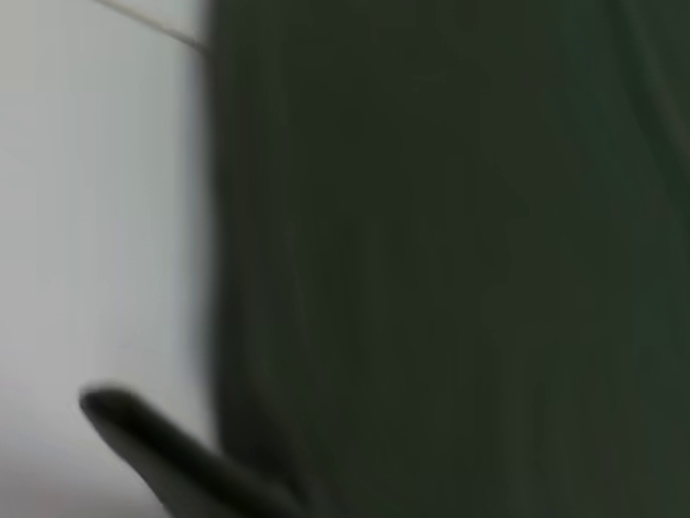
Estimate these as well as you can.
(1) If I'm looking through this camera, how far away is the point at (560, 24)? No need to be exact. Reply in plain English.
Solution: It's about 50 centimetres away.
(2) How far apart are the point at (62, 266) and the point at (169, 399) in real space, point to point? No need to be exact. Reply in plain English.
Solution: That's roughly 4 centimetres.
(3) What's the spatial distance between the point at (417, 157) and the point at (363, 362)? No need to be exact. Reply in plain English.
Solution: My estimate is 9 centimetres.
